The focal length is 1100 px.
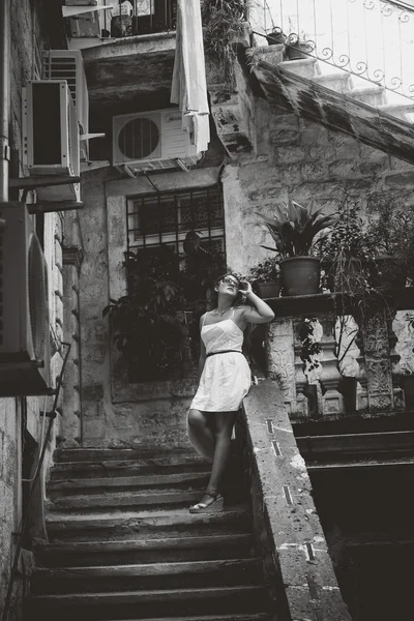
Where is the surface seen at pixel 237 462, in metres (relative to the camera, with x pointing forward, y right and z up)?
(8.82, 0.25, -1.22)

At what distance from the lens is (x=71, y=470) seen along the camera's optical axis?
9555 millimetres

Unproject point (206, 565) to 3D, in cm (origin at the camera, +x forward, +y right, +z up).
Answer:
(770, 0, -179)

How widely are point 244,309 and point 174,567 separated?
218 centimetres

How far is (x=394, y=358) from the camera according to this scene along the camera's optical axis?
8.74 meters

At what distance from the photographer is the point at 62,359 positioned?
1135cm

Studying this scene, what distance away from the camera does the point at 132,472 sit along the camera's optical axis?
938 centimetres

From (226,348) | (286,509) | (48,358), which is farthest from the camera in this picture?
(226,348)

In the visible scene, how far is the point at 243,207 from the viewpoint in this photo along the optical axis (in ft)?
40.8

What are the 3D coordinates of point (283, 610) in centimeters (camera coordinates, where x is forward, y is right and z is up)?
(660, 46, -180)

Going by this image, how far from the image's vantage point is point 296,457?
305 inches

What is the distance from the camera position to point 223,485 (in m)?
8.62

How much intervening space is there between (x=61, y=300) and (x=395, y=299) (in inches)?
164

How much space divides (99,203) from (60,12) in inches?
109

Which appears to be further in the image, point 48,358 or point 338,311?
point 338,311

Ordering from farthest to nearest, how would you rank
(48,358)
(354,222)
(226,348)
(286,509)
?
1. (354,222)
2. (226,348)
3. (286,509)
4. (48,358)

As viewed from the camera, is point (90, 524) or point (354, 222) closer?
point (90, 524)

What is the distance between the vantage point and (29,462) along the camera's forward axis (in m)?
8.93

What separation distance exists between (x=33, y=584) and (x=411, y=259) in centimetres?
388

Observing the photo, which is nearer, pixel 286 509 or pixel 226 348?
pixel 286 509

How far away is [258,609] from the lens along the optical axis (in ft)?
24.1

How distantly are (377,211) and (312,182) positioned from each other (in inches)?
33.1

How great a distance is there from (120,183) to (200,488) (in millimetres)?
5047
